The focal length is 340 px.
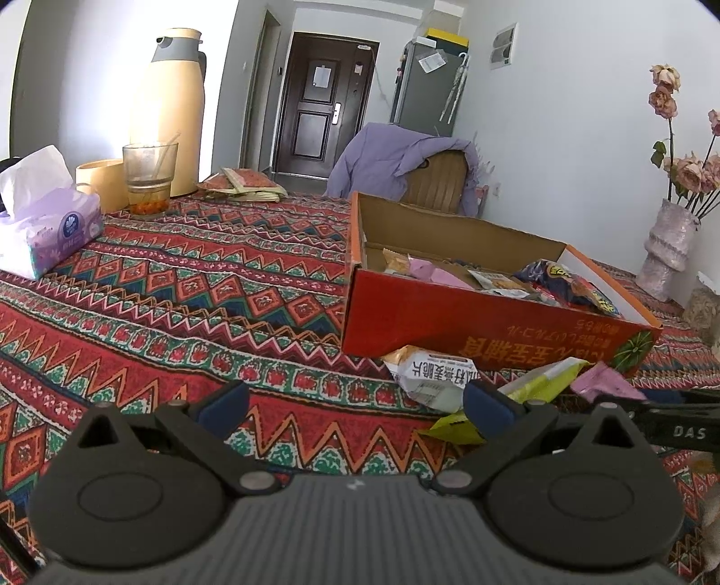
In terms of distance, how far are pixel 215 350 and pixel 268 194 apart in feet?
1.28

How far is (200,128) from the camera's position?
0.50m

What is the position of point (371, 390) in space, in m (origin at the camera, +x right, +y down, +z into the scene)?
(0.010, 0.059, 0.215)

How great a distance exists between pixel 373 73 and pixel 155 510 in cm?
487.6

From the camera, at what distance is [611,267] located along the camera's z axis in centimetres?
70.2

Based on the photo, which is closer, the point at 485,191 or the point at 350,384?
the point at 350,384

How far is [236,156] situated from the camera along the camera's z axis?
295.7 centimetres

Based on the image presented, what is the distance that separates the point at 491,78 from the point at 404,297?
2.50 metres

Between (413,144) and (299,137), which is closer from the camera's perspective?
(413,144)

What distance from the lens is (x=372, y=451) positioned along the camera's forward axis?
17.3 cm

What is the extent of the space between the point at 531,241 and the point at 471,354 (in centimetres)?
27.6

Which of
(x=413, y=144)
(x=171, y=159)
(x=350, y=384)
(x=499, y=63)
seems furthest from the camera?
(x=499, y=63)

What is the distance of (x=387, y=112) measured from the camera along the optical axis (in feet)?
13.32

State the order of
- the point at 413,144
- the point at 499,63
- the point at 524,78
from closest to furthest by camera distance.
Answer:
the point at 413,144 → the point at 524,78 → the point at 499,63

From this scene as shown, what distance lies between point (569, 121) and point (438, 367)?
5.046 feet

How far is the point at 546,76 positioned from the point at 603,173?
2.482 feet

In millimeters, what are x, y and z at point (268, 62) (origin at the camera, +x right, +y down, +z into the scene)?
(-1026, -2755, 3093)

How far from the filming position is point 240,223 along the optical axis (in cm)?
43.7

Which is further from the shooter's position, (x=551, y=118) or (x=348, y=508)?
(x=551, y=118)

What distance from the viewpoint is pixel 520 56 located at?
1.48 meters

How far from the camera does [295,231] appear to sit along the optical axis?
43.5 cm

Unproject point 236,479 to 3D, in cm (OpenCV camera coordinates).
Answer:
(-2.4, 3.6, 5.8)

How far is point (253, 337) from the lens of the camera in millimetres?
238
